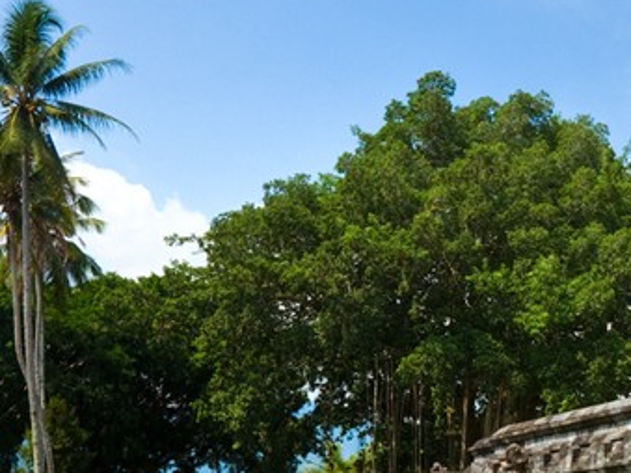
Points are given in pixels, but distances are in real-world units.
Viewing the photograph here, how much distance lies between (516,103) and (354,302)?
446 inches

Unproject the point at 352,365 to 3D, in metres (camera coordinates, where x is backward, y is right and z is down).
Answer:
(-38.01, 1.07, 3.48)

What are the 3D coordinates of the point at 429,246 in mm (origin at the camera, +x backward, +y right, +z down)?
(-36070, 2942, 267)

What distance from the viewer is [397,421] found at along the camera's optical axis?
39.3 meters

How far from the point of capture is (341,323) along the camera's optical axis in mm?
36290

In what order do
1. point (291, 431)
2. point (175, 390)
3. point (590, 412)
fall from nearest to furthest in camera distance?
point (590, 412)
point (291, 431)
point (175, 390)

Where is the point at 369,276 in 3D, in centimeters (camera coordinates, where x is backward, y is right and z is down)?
(-3594, 142, 102)

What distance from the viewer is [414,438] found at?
42391 mm

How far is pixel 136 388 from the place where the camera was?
49780 millimetres

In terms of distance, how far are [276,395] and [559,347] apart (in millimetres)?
8302

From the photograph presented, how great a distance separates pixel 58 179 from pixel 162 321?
576 centimetres

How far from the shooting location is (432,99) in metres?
43.3

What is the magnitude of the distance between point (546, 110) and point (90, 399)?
56.3 feet

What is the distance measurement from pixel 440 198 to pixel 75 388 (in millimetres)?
15528

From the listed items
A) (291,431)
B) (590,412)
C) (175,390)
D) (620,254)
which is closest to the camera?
(590,412)

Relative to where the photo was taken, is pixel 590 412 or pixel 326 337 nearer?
pixel 590 412

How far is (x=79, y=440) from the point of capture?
43113 mm

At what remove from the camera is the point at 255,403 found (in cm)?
3786

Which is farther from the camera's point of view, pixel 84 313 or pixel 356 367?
pixel 84 313

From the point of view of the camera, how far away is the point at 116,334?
4764 cm

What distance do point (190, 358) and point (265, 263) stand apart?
6716 millimetres

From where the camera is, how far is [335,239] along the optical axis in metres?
37.8
